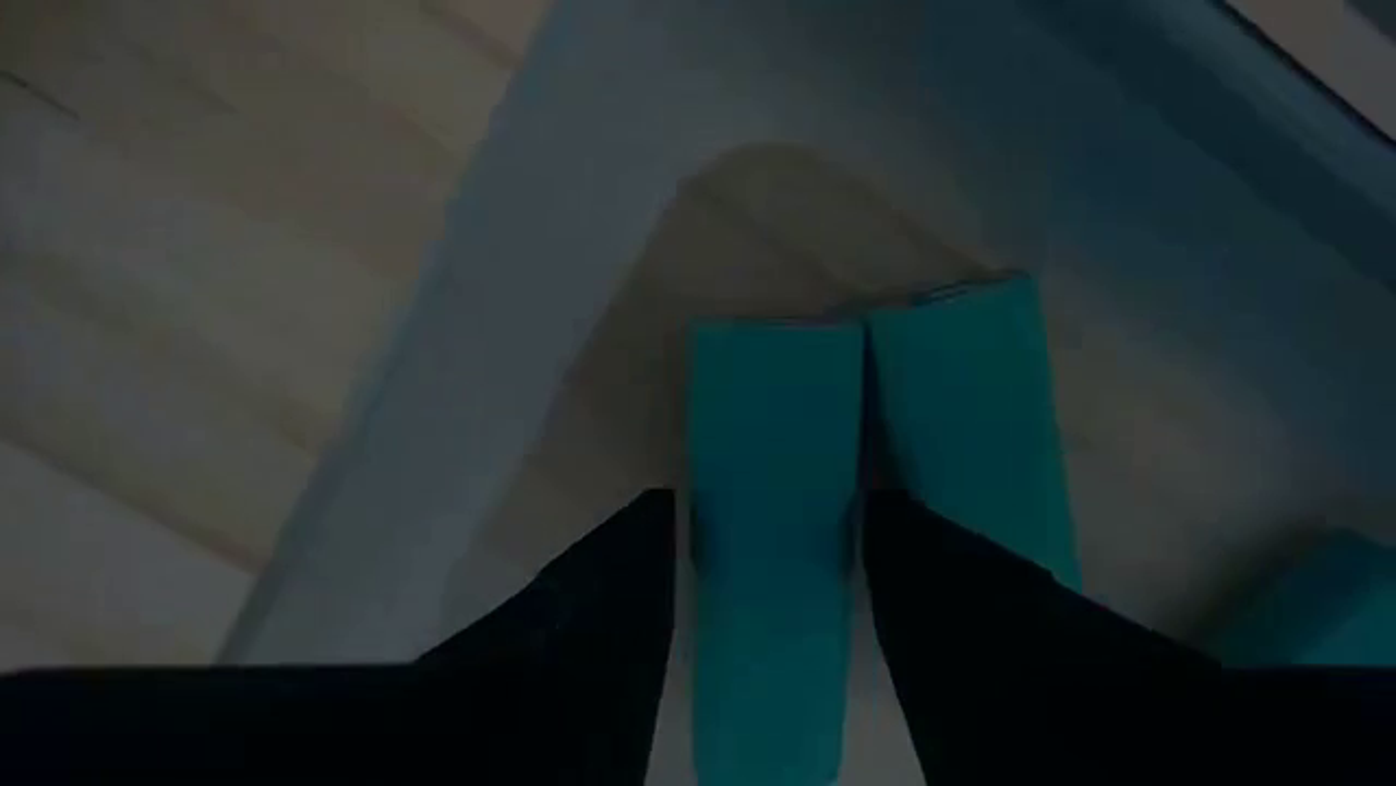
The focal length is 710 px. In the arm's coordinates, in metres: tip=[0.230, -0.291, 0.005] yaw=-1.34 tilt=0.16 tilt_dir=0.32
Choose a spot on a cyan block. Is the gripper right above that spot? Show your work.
Cyan block: pixel (768, 544)
Going straight down, the gripper lands at: (772, 517)
Offset right in the image ~ -0.001 m
Offset up in the image ~ -0.002 m
Image right, in the arm's axes = (cos(yaw), sin(yaw)) = (cos(-1.34), sin(-1.34)) = (0.229, -0.973)
Image up, in the arm's axes = (-sin(yaw), cos(yaw)) = (0.973, 0.229)
Move = offset right * image right + offset up * image up = -0.001 * (0.229, -0.973) + (-0.002) * (0.973, 0.229) = (-0.002, 0.001) m
Target = tip + move = (0.230, -0.291) + (-0.002, 0.001) = (0.228, -0.290) m
Distance to move = sqrt((-0.002)**2 + 0.001**2) = 0.002 m
Lined up (within 0.02 m)? 0.002 < 0.02, so yes
